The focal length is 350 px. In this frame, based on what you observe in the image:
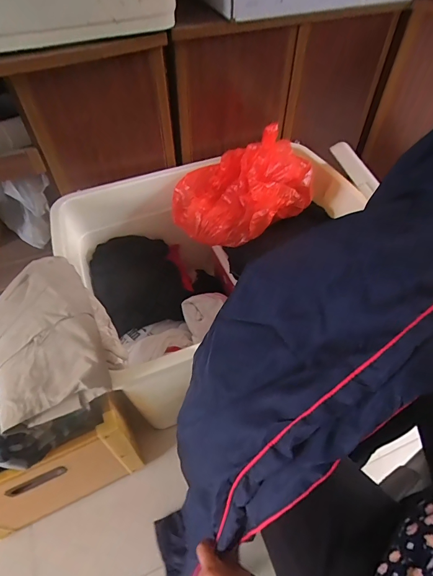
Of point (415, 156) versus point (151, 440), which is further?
point (151, 440)

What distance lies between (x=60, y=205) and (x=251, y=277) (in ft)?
1.759

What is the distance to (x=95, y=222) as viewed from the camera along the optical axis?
0.882m

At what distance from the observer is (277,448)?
381 millimetres

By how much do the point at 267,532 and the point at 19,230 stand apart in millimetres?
1000

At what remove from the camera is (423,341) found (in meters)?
0.319

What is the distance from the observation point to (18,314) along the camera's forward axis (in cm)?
56.1

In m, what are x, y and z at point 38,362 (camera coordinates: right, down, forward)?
(-0.258, 0.108, 0.510)

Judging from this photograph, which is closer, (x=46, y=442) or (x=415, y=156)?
(x=415, y=156)

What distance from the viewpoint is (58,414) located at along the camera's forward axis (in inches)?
20.49

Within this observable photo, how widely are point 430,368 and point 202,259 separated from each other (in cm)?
76.8

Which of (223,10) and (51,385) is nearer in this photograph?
(51,385)

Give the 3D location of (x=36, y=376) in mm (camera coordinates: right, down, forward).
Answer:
(-256, 127, 503)

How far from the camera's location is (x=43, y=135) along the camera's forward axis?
78.8cm

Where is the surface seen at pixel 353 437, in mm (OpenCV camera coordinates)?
(139, 152, 357)

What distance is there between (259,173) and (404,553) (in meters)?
0.691

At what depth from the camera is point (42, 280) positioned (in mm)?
573

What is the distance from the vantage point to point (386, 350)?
337mm

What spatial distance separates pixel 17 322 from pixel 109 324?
16.2 centimetres

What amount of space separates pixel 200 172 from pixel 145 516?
0.812 m

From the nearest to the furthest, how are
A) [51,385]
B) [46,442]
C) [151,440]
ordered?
1. [51,385]
2. [46,442]
3. [151,440]

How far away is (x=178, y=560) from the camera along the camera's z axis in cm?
69.7

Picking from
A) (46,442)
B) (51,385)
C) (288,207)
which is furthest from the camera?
(288,207)
